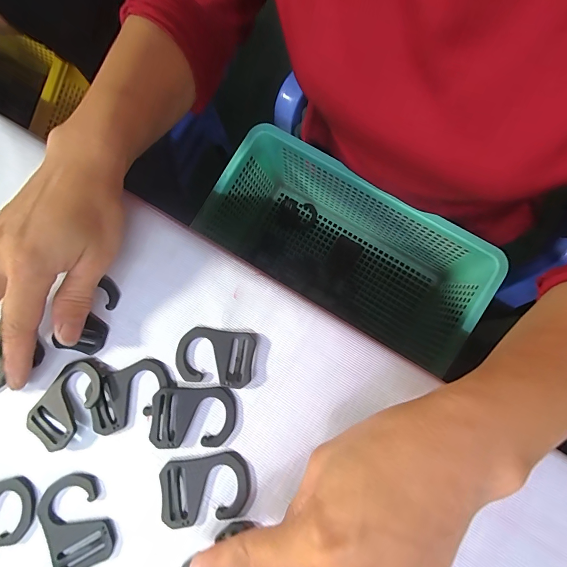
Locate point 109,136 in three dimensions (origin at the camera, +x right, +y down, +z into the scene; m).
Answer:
(-0.110, -0.092, 0.214)

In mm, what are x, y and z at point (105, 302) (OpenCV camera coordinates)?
(-119, 12, 227)

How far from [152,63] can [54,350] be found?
0.701ft

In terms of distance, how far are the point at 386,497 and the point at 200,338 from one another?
137 millimetres

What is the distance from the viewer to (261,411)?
208 mm

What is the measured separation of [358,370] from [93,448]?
16.9 cm

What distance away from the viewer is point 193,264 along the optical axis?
23.5 centimetres

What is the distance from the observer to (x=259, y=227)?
463 millimetres

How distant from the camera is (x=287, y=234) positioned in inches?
18.06

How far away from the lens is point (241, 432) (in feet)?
0.672

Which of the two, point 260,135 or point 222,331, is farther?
point 260,135

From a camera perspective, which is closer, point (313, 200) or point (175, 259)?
point (175, 259)

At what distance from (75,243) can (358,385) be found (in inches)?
7.33

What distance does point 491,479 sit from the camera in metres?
0.144

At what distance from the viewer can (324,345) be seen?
8.59 inches

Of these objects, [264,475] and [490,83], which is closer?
[490,83]

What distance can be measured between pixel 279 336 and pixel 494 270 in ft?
0.768

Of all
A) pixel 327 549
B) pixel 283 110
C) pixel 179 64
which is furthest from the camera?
pixel 283 110

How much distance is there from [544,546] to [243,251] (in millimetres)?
382

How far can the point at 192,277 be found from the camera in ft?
0.762

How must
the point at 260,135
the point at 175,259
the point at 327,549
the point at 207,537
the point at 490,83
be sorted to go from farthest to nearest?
the point at 260,135, the point at 175,259, the point at 207,537, the point at 490,83, the point at 327,549

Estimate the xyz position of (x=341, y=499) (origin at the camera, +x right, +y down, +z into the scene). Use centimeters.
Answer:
(2.4, 8.8, 13.8)

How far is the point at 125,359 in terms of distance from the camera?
219 millimetres
